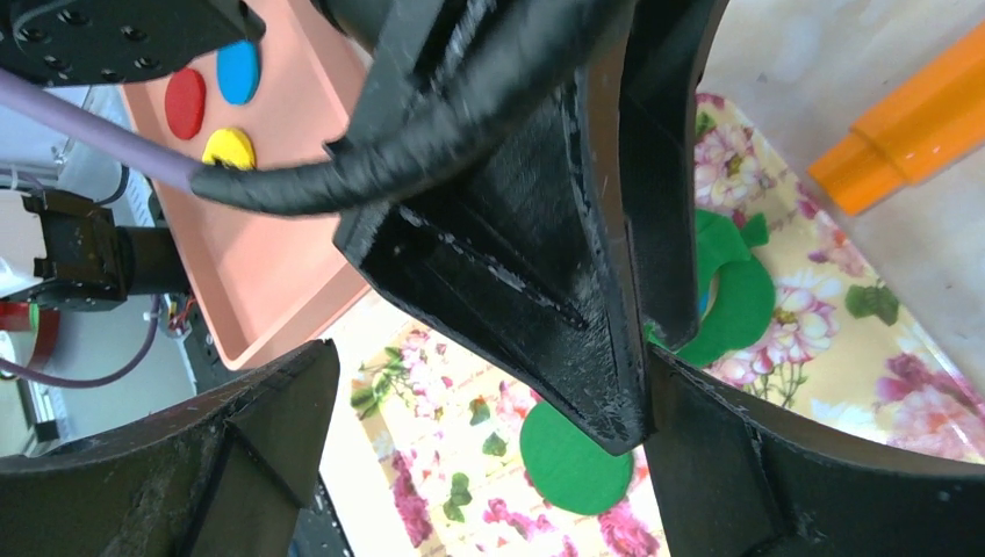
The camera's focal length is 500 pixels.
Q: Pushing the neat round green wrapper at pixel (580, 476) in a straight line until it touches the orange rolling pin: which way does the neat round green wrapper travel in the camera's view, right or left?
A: right
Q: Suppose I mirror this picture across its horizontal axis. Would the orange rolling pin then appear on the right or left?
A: right
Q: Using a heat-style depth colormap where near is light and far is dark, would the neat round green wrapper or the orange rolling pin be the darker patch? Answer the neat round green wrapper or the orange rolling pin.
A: the neat round green wrapper
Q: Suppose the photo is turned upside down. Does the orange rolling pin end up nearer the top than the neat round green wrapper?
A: no
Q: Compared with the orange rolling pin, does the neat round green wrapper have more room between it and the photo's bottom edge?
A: no
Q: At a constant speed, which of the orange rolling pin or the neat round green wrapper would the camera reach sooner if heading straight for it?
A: the orange rolling pin
